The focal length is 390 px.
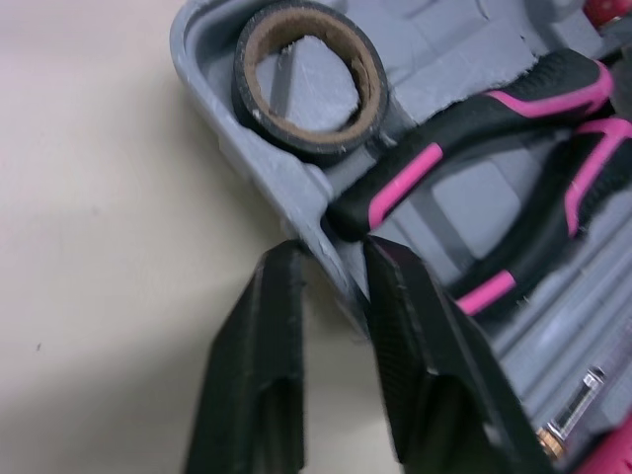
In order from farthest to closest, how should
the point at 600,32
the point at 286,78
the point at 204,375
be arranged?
the point at 600,32 > the point at 286,78 > the point at 204,375

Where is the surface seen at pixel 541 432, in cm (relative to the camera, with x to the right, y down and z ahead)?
(6.0, 5.2, 10.2)

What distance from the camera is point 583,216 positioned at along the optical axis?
11.5 centimetres

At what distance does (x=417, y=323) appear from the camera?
63 millimetres

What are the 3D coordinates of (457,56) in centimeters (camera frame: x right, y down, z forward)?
(4.5, -5.8, 12.3)

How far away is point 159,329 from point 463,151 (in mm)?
102

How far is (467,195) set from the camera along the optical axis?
120mm

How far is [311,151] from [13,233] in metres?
0.078

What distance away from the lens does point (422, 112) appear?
115 millimetres

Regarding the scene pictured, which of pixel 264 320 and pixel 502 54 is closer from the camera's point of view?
pixel 264 320

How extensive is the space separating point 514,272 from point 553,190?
0.106 ft

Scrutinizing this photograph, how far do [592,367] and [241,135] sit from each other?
0.381 ft

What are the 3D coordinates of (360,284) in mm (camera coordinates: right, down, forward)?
(12, 13, 104)

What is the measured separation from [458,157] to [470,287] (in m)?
0.041

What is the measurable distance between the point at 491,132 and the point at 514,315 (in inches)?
2.04

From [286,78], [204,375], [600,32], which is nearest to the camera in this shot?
[204,375]

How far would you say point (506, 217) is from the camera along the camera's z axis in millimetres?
123

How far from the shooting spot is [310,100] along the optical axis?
0.102 metres

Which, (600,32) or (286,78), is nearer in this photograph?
(286,78)

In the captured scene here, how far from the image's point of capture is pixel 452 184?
122 mm

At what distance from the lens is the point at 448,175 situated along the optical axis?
119 mm

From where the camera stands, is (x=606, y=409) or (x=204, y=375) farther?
(x=606, y=409)

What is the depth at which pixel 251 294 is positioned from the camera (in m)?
0.072
